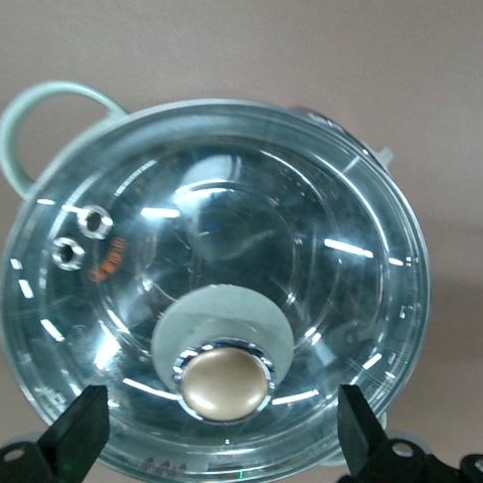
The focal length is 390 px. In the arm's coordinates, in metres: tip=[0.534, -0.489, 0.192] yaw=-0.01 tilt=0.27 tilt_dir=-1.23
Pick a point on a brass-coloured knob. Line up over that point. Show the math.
Brass-coloured knob: pixel (223, 378)
Where the gripper would land: (223, 383)
Error right in the image ≈ 0.001 m
Error up in the image ≈ 0.002 m
Image right, in the arm's axes = (cos(yaw), sin(yaw)) = (cos(-0.01), sin(-0.01)) = (1.000, -0.010)
Image up, in the arm's axes = (-sin(yaw), cos(yaw)) = (0.010, 1.000)
Move = error right × image right + error up × image up = 0.001 × (1.000, -0.010) + 0.002 × (0.010, 1.000) = (0.001, 0.002) m
New position = tip + move = (0.534, -0.489) + (0.001, 0.002) = (0.535, -0.487) m
Distance to move = √(0.001² + 0.002²) = 0.002 m
Lined up already (within 0.02 m)? 0.002 < 0.02, so yes
